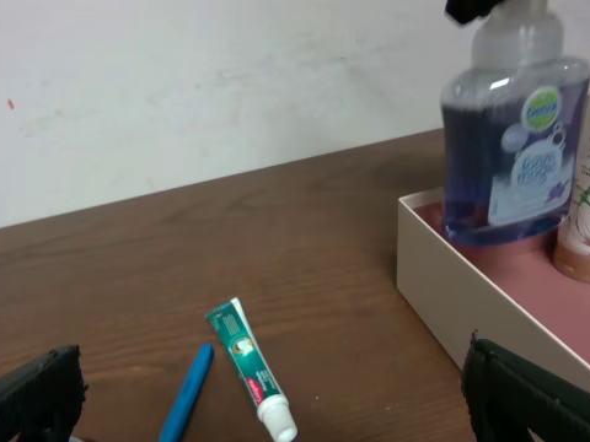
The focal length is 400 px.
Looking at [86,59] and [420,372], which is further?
[86,59]

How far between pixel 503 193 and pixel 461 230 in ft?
0.124

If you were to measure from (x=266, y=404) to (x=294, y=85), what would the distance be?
1.487 ft

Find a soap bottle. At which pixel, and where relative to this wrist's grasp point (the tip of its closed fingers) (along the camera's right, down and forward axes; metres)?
(514, 147), offset (0.131, -0.075, 0.138)

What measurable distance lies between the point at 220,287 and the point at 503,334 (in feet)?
0.816

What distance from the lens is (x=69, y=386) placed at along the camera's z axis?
87 mm

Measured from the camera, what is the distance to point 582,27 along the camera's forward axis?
2.146 ft

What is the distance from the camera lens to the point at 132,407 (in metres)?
0.283

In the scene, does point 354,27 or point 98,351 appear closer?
point 98,351

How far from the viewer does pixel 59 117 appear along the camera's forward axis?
0.514m

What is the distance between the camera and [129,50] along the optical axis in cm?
49.9

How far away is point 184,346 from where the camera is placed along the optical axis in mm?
327

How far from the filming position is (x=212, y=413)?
0.892 ft

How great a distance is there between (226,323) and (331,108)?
0.398 m

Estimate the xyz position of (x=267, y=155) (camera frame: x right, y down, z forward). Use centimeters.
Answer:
(-4.4, -10.2, 62.0)

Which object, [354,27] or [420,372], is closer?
[420,372]

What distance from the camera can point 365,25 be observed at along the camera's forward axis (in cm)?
56.5

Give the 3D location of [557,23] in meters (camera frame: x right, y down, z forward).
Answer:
(0.137, -0.104, 0.219)
